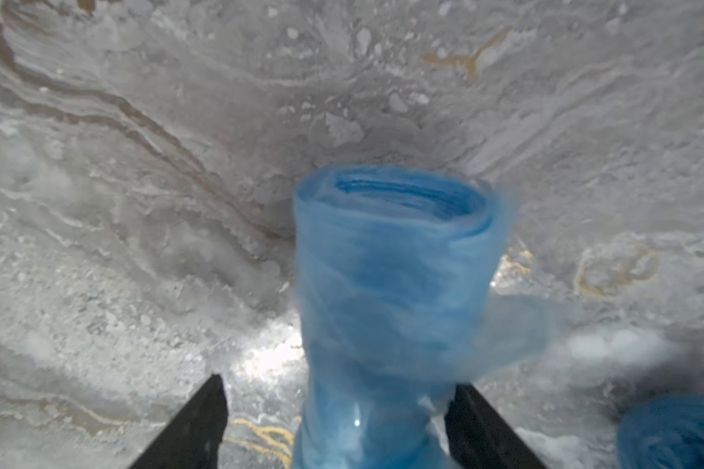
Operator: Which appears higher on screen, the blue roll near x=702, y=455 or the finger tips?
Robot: The finger tips are higher in the photo.
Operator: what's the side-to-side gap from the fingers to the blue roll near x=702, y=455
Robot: It comes to 3.7 in to the right.
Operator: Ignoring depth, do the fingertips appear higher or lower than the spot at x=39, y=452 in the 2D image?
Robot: The fingertips are higher in the 2D image.
